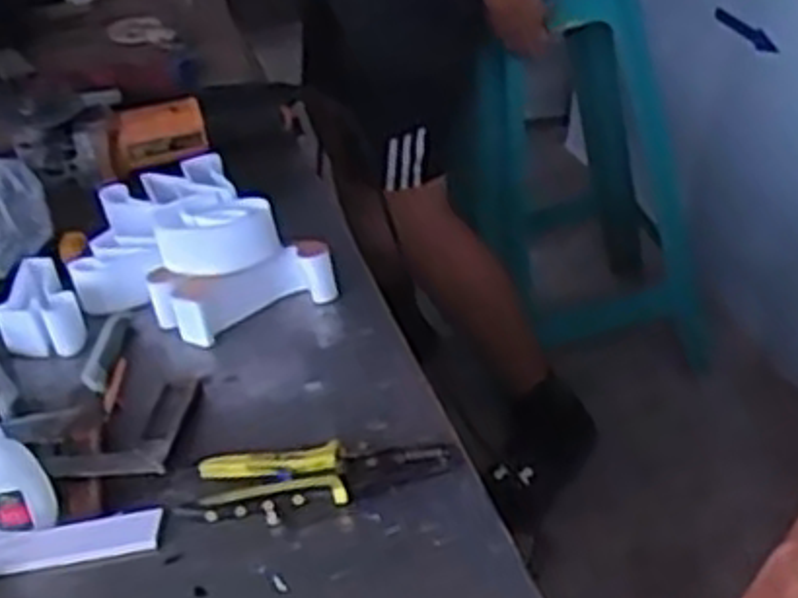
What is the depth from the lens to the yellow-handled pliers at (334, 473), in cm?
78.2
